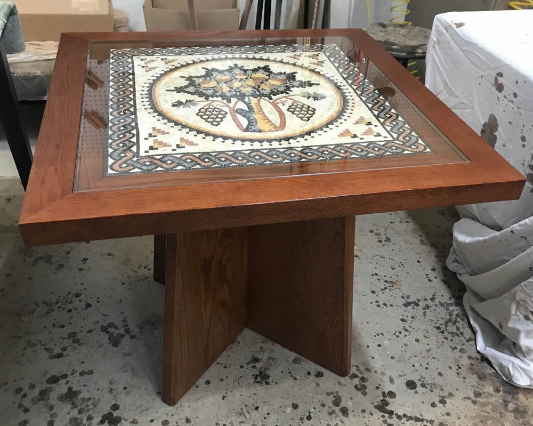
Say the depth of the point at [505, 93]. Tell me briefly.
Close to 1.88 metres.
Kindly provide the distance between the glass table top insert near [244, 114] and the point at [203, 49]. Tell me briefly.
Roughly 0.40 metres in a straight line.
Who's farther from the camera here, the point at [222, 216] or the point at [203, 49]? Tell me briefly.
The point at [203, 49] is the farther one.
